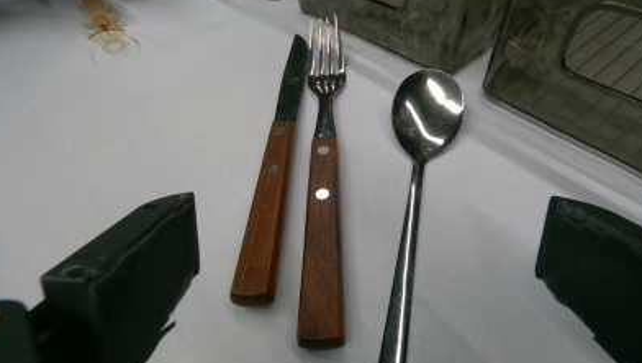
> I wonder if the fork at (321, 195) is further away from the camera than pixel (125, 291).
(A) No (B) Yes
B
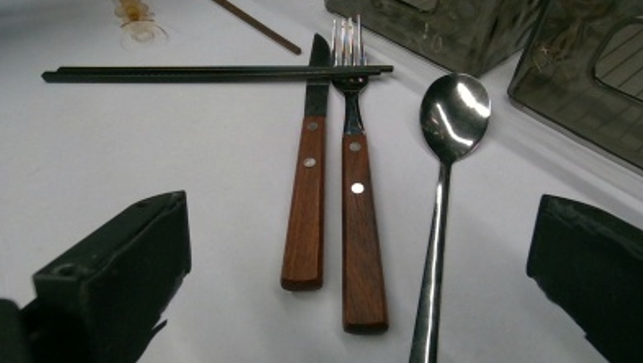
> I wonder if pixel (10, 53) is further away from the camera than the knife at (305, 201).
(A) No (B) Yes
B
